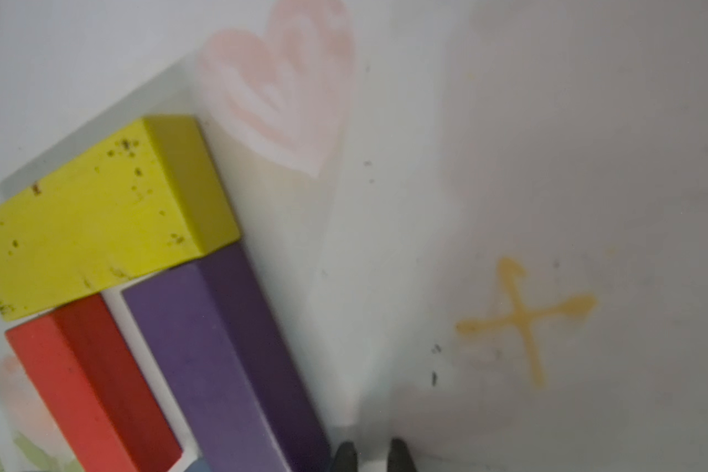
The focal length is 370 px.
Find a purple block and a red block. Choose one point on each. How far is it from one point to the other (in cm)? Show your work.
Purple block: pixel (201, 309), depth ~ 8.6 cm
Red block: pixel (72, 350), depth ~ 11.0 cm
Offset across the image ~ 5.2 cm
Depth offset = 11.0 - 8.6 = 2.4 cm
Straight-line distance = sqrt(offset across the image**2 + depth offset**2) = sqrt(5.2**2 + 2.4**2) = 5.7 cm
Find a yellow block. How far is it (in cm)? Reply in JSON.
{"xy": [131, 212], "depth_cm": 8.4}
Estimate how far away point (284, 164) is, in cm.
8.3
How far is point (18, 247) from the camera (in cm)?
10.2
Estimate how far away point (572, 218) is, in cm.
6.7
